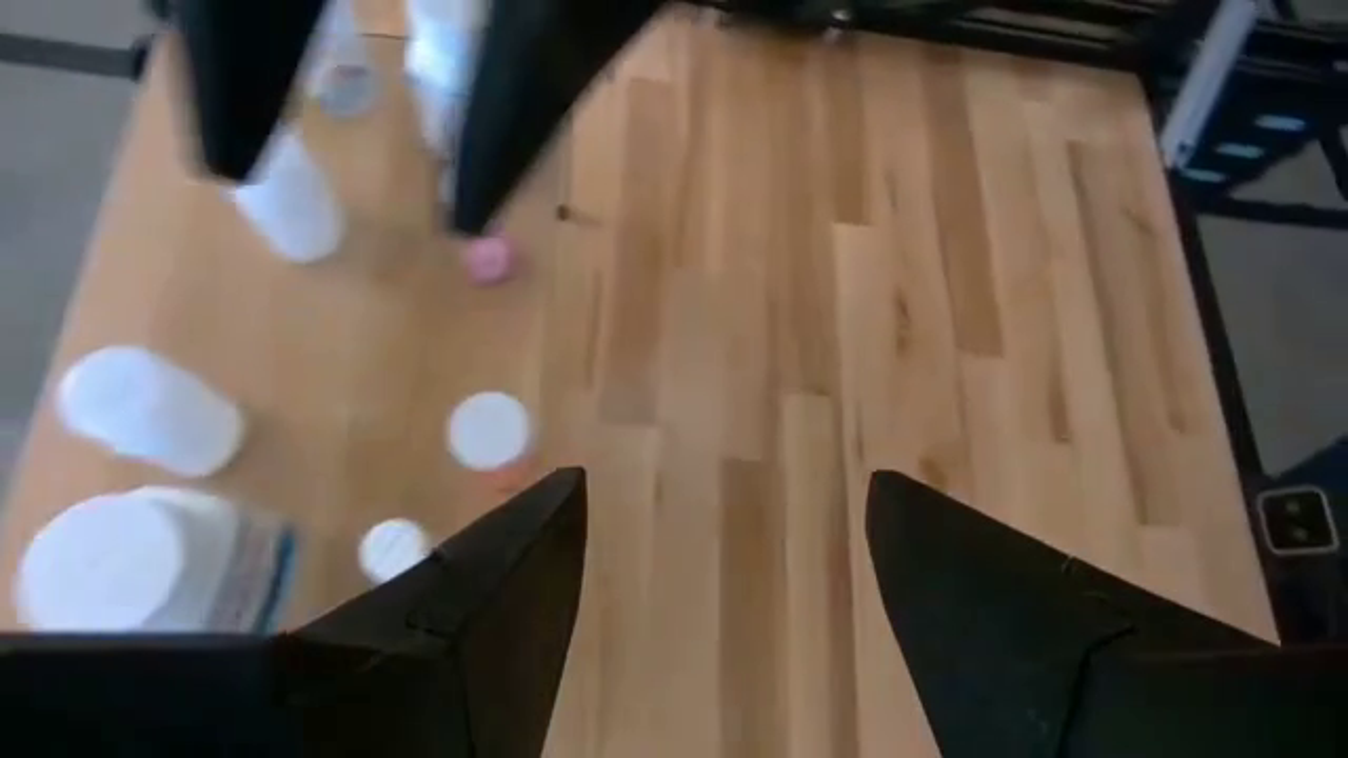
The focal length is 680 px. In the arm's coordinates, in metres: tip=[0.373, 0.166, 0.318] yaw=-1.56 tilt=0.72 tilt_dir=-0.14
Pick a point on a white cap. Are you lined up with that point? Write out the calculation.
White cap: at (489, 420)
Going straight down, the gripper lands at: (626, 606)
Offset right in the image ≈ -0.059 m
Offset up in the image ≈ 0.050 m
Image right, in the arm's axes = (cos(yaw), sin(yaw)) = (cos(-1.56), sin(-1.56)) = (0.011, -1.000)
Image up, in the arm's axes = (-sin(yaw), cos(yaw)) = (1.000, 0.011)
Move = offset right × image right + offset up × image up = -0.059 × (0.011, -1.000) + 0.050 × (1.000, 0.011) = (0.049, 0.060) m
Goal = tip + move = (0.373, 0.166) + (0.049, 0.060) = (0.422, 0.226) m
Length of the move = √(0.049² + 0.060²) = 0.077 m
Lined up (within 0.02 m)? 0.077 ≥ 0.02, so no
